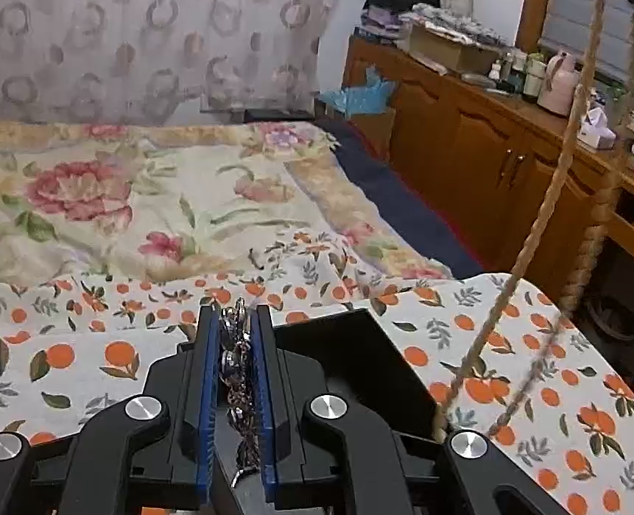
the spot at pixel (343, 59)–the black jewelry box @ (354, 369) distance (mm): 2209
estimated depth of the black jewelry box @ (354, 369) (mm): 321
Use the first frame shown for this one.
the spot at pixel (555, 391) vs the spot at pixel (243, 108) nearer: spot at pixel (555, 391)
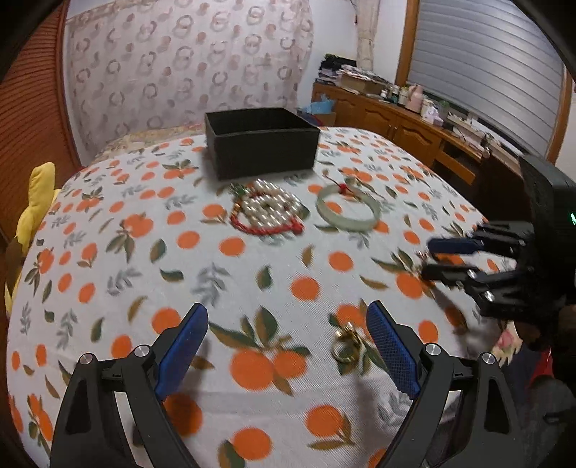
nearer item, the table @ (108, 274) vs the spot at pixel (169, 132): table @ (108, 274)
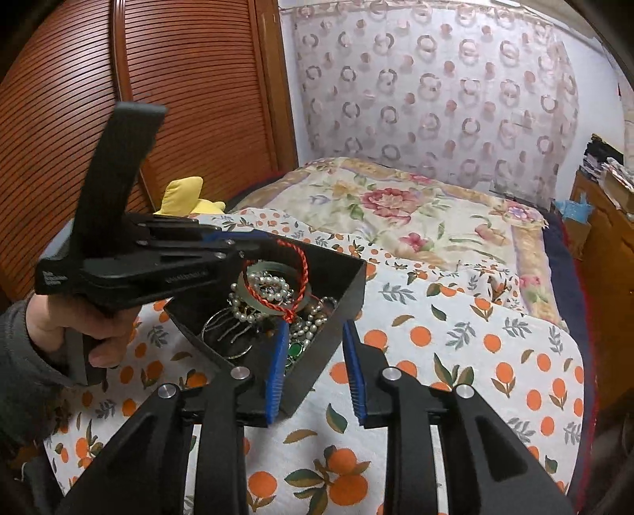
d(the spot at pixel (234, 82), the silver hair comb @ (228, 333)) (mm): 1145
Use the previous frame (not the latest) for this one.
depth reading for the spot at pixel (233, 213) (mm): 202
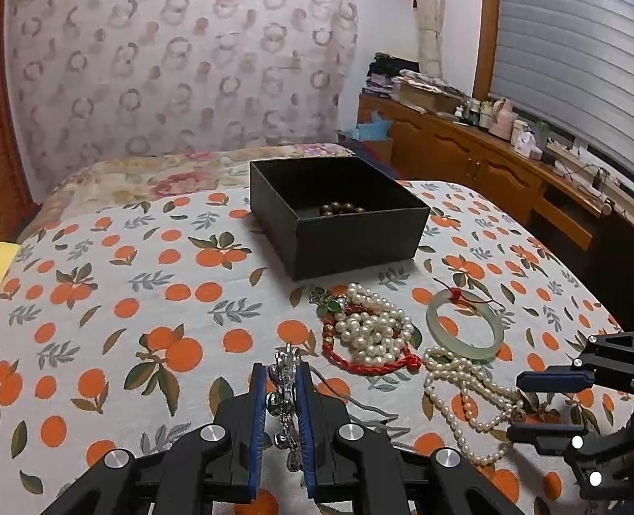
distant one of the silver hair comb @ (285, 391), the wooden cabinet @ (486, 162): wooden cabinet
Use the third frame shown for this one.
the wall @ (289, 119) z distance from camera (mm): 1859
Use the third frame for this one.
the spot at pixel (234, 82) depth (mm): 841
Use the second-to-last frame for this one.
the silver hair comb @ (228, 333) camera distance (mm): 223
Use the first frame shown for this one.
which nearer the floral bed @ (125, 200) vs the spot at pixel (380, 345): spot at pixel (380, 345)
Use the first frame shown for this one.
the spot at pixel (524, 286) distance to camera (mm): 482
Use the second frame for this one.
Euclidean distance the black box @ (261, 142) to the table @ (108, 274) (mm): 205
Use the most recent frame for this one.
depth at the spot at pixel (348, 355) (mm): 197
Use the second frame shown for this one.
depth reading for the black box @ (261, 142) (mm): 227
